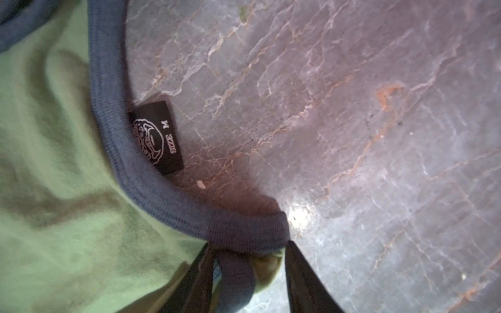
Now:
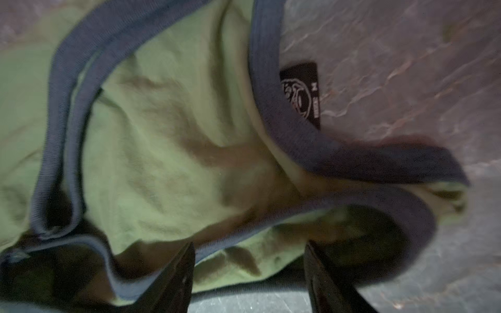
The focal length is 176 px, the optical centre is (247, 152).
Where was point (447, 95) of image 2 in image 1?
[256, 64]
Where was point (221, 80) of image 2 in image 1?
[39, 73]
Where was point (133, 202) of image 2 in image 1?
out of view
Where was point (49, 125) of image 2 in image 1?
out of view
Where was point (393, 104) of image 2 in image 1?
[218, 77]
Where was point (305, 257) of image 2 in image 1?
on the gripper
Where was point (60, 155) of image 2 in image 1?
out of view
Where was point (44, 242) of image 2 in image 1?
out of view
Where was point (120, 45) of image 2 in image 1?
out of view
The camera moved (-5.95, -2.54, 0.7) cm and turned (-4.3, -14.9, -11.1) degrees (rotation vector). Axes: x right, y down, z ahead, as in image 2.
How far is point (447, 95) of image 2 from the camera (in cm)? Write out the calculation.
In image 1: (256, 64)
Lens distortion: small, but non-square pixels can throw off triangulation
Depth ≈ 8.9 cm
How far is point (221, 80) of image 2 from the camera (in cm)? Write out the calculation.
In image 1: (39, 73)
Lens distortion: small
Corrected for the turn = (39, 73) rotated by (4.3, 14.9, 11.1) degrees = (134, 47)
Disparity in x = 134 − 221 = -87 px
Pixels from centre = 134 − 247 = -113 px
Depth = (focal length × move right − pixels from centre × move ahead) ÷ disparity = (176 × (-5.95) − (-113) × 0.7) ÷ (-87) = (-1047.2 − (-79.1)) ÷ (-87) = -968.1 ÷ (-87) = 11.1 cm
